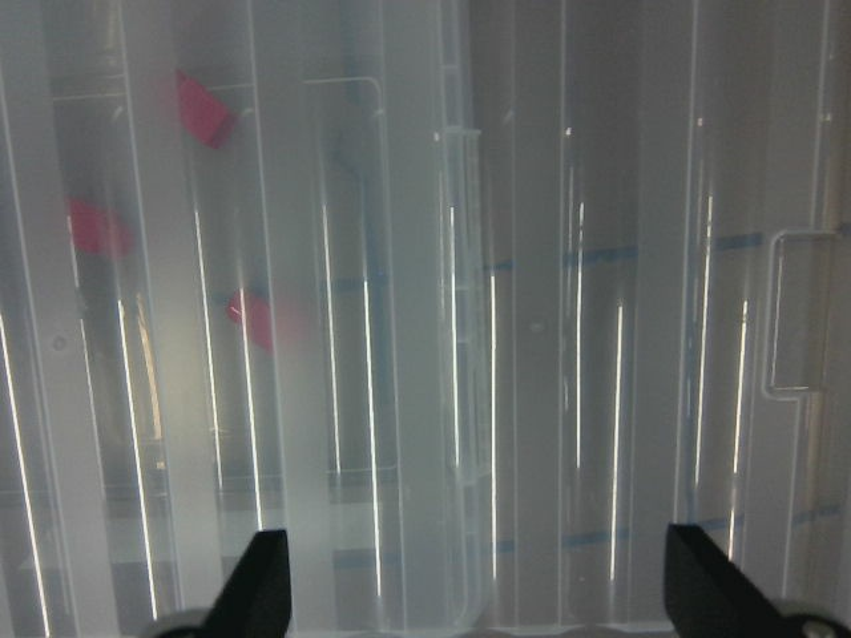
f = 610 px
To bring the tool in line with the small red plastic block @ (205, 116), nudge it left.
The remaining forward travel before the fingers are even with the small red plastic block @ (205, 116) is 15.4 cm.
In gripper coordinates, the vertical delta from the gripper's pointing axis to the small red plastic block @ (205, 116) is 14.4 cm up.
